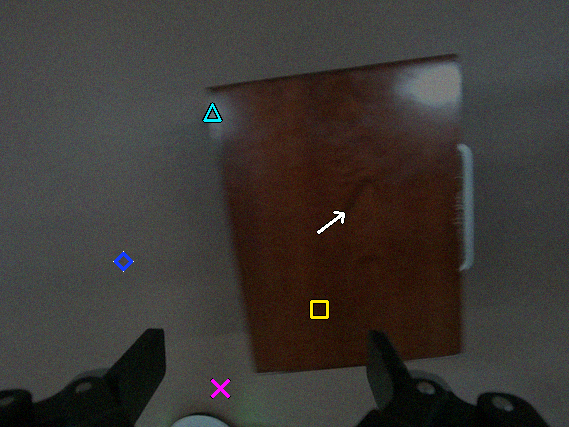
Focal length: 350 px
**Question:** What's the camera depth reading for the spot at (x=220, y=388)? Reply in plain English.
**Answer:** The camera sees the spot at (x=220, y=388) at a depth of 27 in.

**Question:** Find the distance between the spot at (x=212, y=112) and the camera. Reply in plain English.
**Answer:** From the look of it, the spot at (x=212, y=112) is 14 in from the camera.

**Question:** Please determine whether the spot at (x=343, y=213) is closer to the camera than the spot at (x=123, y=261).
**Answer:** yes

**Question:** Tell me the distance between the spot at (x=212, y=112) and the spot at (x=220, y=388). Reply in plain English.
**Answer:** From the spot at (x=212, y=112) to the spot at (x=220, y=388) it is 22 in.

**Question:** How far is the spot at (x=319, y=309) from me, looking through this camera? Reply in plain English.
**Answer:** The spot at (x=319, y=309) lies at roughly 16 in from the camera.

